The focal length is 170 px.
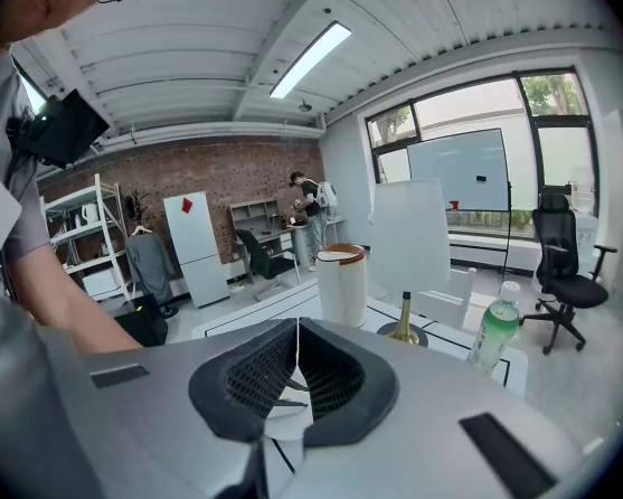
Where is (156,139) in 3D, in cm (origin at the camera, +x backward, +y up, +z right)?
(-151.6, 152.8, -217.3)

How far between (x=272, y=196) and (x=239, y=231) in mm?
1485

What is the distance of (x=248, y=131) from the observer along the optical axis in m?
2.330

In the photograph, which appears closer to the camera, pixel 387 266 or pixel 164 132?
pixel 387 266

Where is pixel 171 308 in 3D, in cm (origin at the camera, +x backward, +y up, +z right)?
(-202.7, -93.8, -208.7)

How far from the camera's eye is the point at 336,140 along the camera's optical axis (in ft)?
10.394

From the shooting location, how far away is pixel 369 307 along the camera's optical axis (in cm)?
55.3

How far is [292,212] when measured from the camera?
3400mm

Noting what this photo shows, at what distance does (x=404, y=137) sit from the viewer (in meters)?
2.389

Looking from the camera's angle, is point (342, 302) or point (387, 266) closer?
point (387, 266)

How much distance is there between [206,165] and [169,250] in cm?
150.4

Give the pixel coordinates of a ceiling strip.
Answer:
(312, 56)

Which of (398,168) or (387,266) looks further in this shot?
(398,168)

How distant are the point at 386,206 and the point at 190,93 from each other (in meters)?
2.821

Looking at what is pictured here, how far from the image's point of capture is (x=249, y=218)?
2.806m

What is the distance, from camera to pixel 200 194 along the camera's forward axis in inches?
71.14

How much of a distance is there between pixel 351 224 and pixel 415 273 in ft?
11.499

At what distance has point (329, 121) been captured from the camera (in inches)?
115.95
